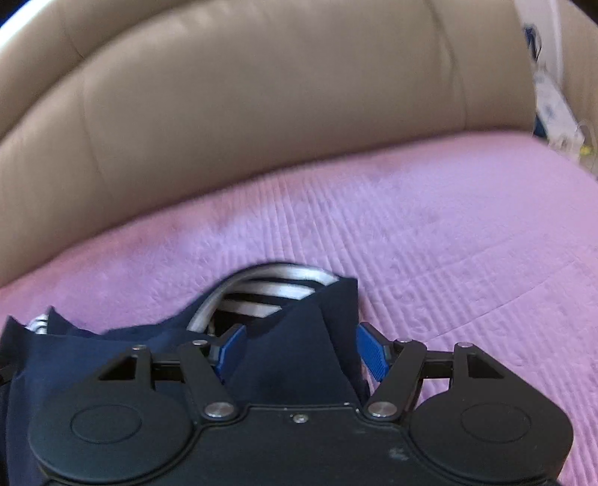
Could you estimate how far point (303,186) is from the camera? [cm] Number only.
44.9
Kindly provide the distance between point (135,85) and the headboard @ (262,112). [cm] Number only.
24.7
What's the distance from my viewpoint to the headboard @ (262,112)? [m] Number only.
0.437
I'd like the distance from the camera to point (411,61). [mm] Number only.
404
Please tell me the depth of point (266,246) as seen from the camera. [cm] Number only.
35.4
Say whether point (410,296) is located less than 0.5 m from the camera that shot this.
Yes.
